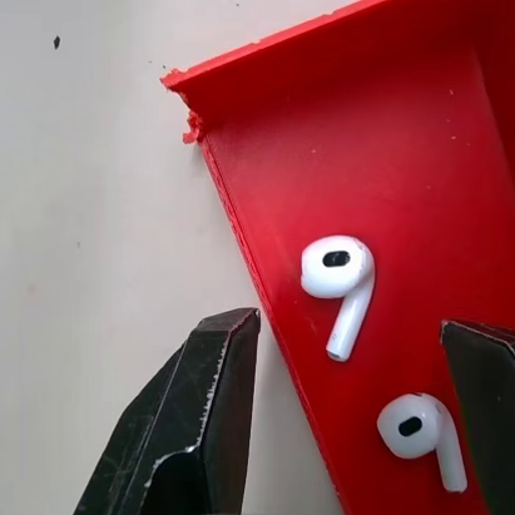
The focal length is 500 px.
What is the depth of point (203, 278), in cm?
13.1
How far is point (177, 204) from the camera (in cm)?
13.2
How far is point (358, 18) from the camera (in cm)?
9.5
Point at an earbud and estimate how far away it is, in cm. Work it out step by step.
Position in the image: (337, 263)
Endpoints: (337, 236), (337, 360)
Size in pixels = 360 - 236 = 124 px
Real size ≈ 3.1 cm
Distance = focal length * real size / size in pixels = 500 * 3.1 / 124 = 12.5 cm
